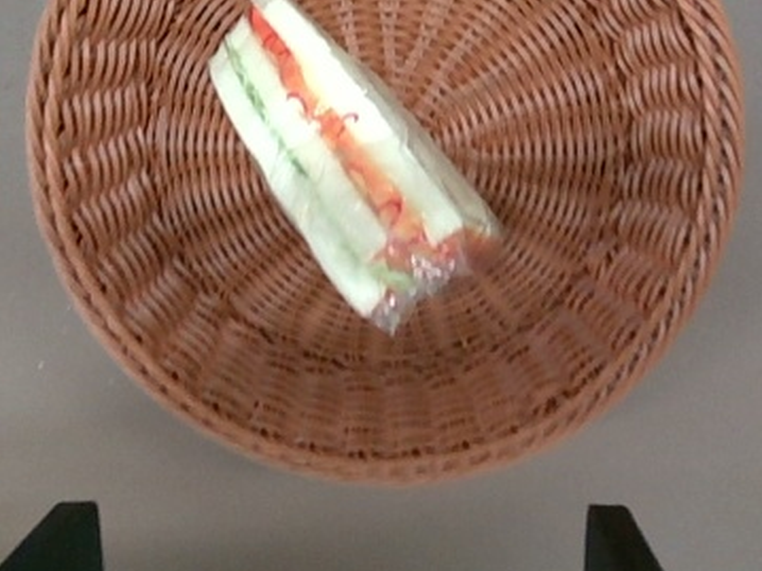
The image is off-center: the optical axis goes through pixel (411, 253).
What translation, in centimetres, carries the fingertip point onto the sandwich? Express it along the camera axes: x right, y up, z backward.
[-1.0, 8.6, -12.5]
